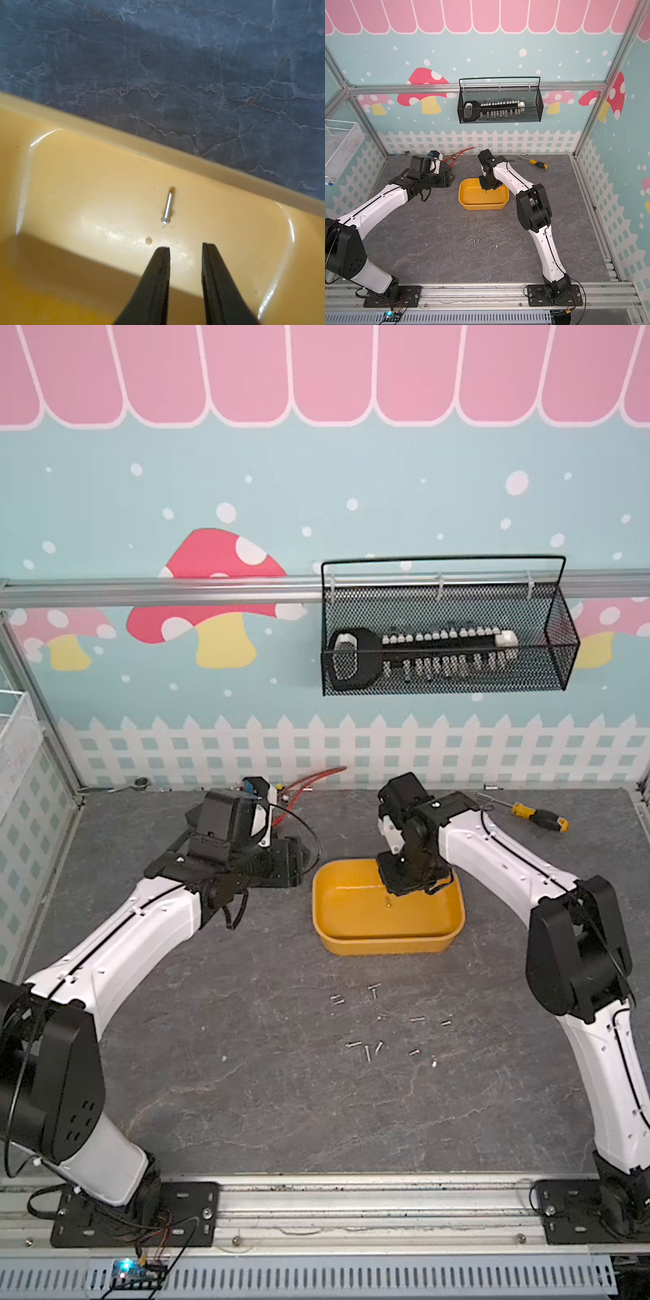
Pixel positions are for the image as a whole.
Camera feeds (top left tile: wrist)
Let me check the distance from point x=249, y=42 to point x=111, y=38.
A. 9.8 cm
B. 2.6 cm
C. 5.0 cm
A.
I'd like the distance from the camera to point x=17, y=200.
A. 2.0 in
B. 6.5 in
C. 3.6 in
B.
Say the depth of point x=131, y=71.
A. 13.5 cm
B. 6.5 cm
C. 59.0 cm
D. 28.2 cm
A.
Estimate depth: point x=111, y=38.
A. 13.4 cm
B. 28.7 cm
A.
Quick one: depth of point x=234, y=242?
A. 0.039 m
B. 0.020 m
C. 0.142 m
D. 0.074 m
C.
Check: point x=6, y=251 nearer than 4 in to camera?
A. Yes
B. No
B.
